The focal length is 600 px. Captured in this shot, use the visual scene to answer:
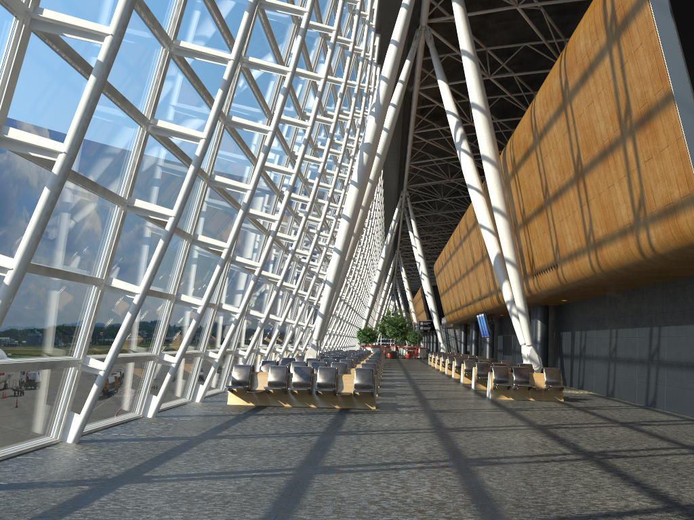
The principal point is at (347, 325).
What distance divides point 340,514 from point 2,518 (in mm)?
2668

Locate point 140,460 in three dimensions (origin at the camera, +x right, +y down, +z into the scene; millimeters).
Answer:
(-2409, 1588, 6974)

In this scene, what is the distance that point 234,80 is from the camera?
10.8 metres

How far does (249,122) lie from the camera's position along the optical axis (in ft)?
35.3

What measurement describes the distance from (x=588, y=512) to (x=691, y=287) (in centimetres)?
968

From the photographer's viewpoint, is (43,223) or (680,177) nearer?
(43,223)

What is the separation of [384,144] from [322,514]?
802 inches

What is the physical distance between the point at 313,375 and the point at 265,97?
614 centimetres

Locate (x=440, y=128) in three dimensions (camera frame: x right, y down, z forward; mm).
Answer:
(5894, -12440, 37790)

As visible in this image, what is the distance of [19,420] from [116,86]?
4.17 meters

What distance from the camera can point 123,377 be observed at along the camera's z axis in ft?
31.8

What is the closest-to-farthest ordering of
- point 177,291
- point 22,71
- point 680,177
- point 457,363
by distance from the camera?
point 22,71
point 680,177
point 177,291
point 457,363

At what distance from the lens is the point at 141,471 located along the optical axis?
21.1 feet

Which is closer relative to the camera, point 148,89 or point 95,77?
point 95,77

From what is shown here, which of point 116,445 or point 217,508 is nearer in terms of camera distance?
point 217,508

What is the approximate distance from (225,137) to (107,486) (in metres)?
7.46

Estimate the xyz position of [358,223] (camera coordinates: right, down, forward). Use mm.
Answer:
(423, -3855, 22623)

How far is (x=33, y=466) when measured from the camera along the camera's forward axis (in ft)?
21.4

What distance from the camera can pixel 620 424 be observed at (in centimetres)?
1135

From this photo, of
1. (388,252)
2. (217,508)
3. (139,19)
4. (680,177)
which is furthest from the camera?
(388,252)

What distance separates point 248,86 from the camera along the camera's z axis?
11.7 m

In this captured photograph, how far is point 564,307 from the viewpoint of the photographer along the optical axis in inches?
878

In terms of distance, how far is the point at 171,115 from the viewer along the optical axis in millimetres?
8817
